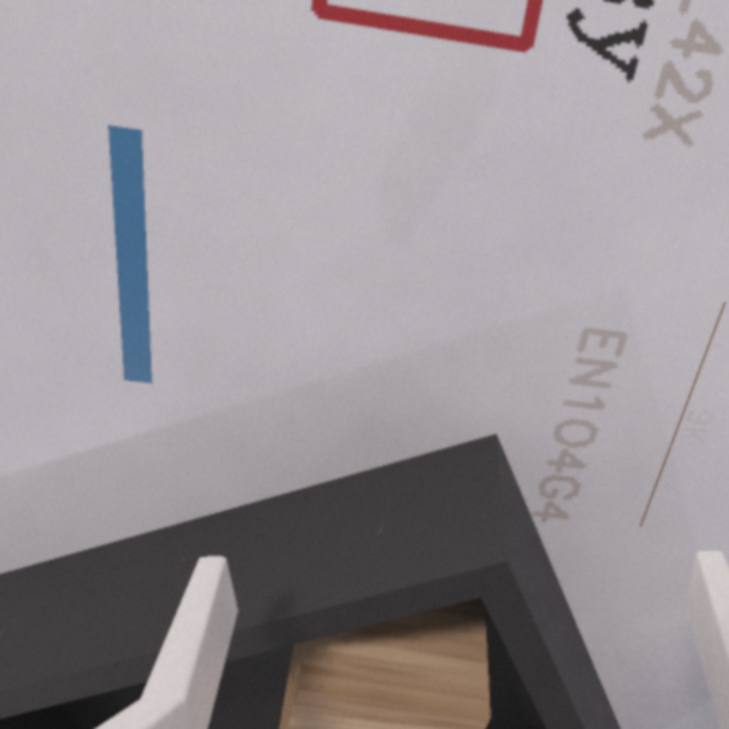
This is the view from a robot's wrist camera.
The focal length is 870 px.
To be in line with the block, the fingertips should slide 1.5 cm to the left.
Depth-wise, along the approach, the tray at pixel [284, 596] lies in front of the fingers by 1.5 cm.
To center on the tray, the arm must translate left.
With respect to the fingers, the spot at pixel [392, 491] is located on the left.
In the pointing direction, the distance still to close between the jaws and the spot at pixel [392, 491] is 3.7 cm.
The approach-axis offset between the TCP and the spot at pixel [44, 491] is 4.5 cm.
